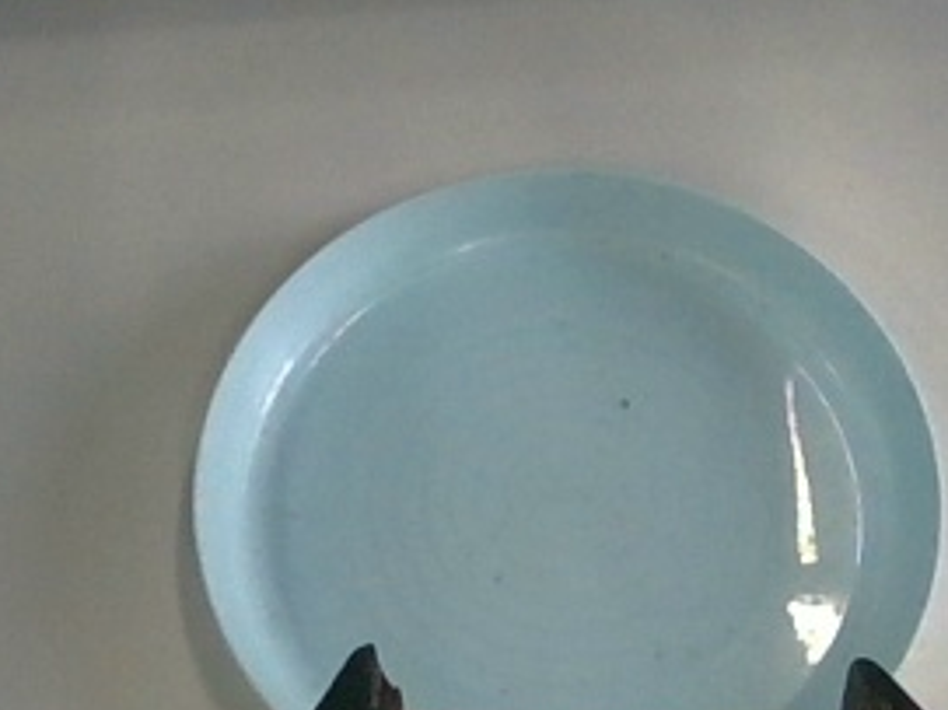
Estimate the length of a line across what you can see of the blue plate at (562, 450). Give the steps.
Actual span ~ 18.4 cm
Edges: (201, 445), (932, 456)
Apparent span = sqrt((932 - 201)**2 + (456 - 445)**2) = 731 px
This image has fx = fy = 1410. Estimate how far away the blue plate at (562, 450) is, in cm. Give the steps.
Depth = focal length * actual span / apparent span = 1410 * 18.4 / 731 = 35.5 cm
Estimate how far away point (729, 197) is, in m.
0.413
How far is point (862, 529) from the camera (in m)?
0.351
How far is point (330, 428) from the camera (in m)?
0.369
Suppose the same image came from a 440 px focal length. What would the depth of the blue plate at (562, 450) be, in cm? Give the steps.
Depth = focal length * actual span / apparent span = 440 * 18.4 / 731 = 11.1 cm
